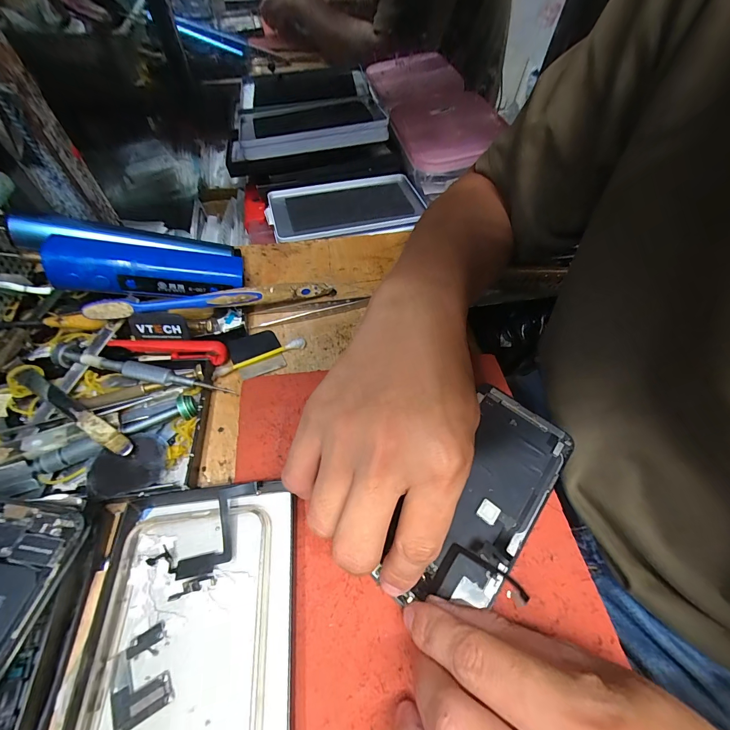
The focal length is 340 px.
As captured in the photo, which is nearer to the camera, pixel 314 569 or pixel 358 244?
pixel 314 569

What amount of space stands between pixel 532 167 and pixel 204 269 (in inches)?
10.84

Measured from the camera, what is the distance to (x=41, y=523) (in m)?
0.168

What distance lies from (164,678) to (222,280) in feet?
0.816

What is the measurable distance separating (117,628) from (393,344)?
0.671 feet

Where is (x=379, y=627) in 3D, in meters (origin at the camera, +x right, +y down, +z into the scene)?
(0.007, 0.138, 0.176)

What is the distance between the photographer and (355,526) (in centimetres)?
14.1

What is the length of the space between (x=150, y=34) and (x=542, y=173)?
0.609 metres

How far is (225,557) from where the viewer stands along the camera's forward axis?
0.185 metres

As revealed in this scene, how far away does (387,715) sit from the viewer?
0.158 m

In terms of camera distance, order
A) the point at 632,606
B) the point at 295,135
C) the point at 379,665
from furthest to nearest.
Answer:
the point at 295,135
the point at 632,606
the point at 379,665

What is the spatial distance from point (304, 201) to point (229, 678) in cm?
43.8

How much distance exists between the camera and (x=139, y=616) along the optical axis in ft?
0.576

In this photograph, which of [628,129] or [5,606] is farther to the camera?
[628,129]

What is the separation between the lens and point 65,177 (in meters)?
0.244

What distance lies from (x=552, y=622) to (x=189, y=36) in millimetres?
774

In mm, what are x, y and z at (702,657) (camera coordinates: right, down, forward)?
(282, 244, 280)

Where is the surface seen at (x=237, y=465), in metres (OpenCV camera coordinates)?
(-0.085, 0.067, 0.223)

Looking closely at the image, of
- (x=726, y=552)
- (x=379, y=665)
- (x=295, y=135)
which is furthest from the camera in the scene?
(x=295, y=135)

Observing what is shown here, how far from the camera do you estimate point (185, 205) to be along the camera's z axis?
552mm

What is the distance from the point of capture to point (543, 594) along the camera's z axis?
18.5 centimetres

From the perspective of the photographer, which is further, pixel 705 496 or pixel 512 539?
pixel 705 496

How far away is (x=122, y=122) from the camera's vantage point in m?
0.577
